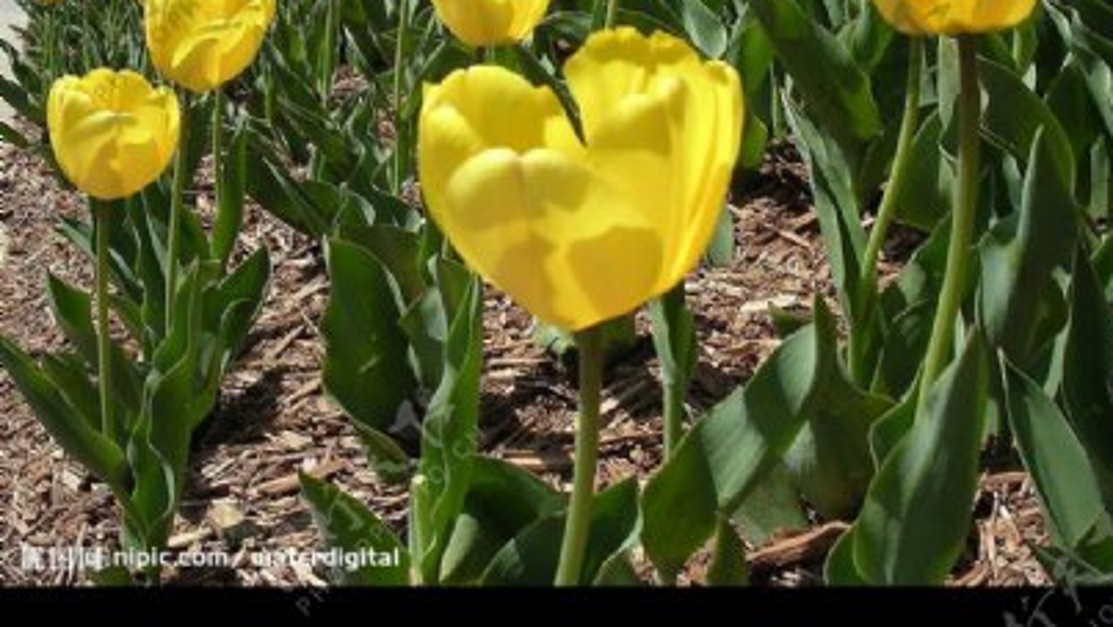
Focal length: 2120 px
Question: Any idea how wide the yellow tulip located at (589, 183) is?
Answer: 7.2 centimeters.

Question: How far do you reckon the tulip stem located at (959, 219) is from the yellow tulip located at (589, 183)?
Answer: 14.8 centimeters.

Question: hey which is further back, the yellow tulip located at (589, 183) or the green leaf located at (448, 423)
Answer: The green leaf.

